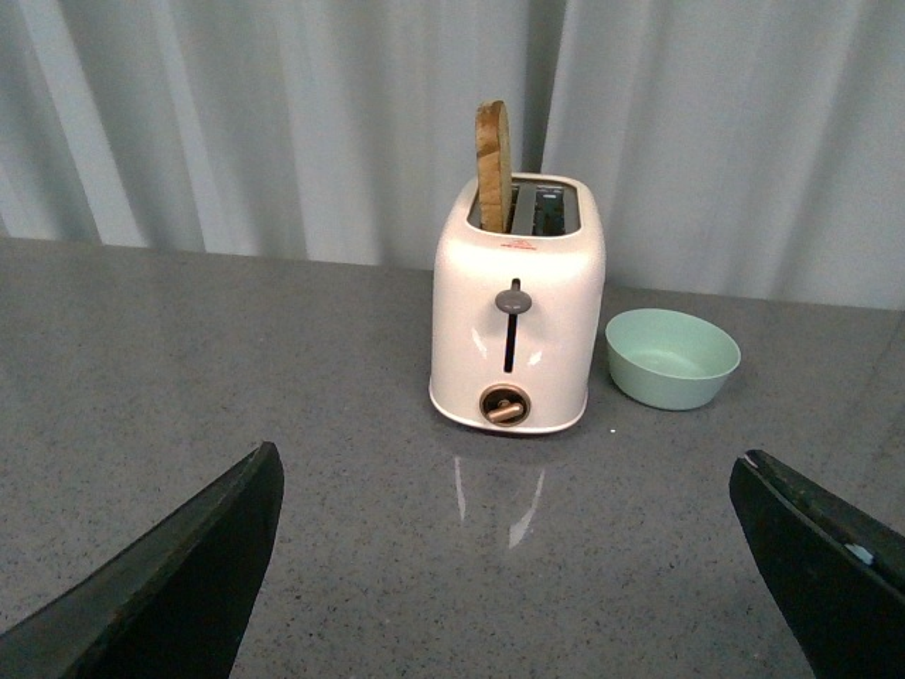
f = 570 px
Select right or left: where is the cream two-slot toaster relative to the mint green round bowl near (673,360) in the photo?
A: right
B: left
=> B
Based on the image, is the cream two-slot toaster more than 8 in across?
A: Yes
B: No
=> B
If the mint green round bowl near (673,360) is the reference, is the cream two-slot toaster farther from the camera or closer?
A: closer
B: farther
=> A
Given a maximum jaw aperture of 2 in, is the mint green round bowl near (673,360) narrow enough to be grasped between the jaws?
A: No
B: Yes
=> A
